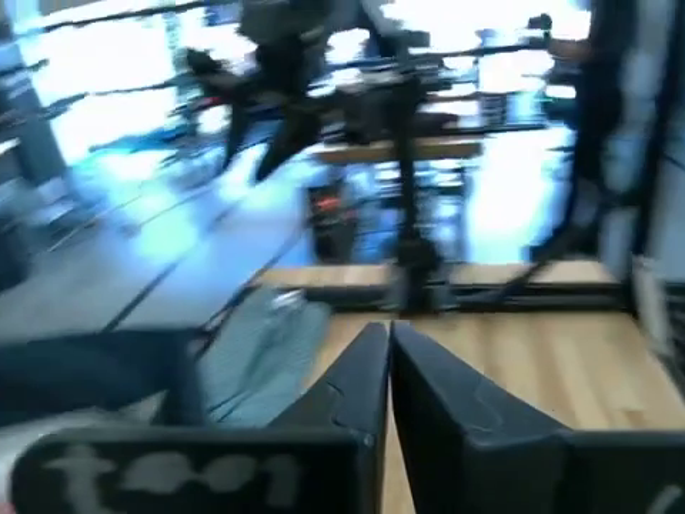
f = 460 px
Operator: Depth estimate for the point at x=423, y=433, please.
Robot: approx. 3.0 inches
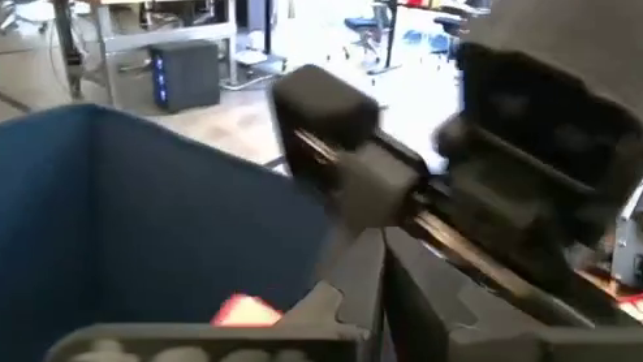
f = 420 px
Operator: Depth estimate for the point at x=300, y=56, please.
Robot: approx. 187.2 inches
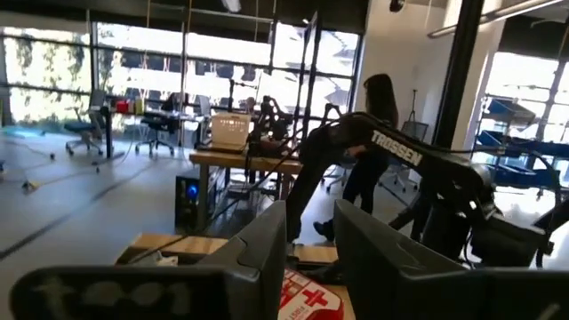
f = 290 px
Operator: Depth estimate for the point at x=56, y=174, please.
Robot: approx. 139.0 inches
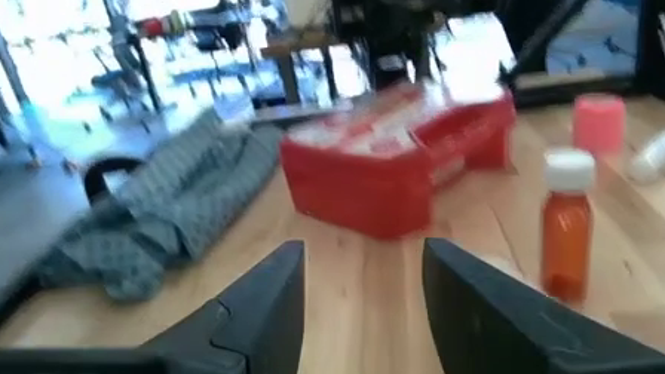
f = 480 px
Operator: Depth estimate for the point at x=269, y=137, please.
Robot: approx. 28.3 inches
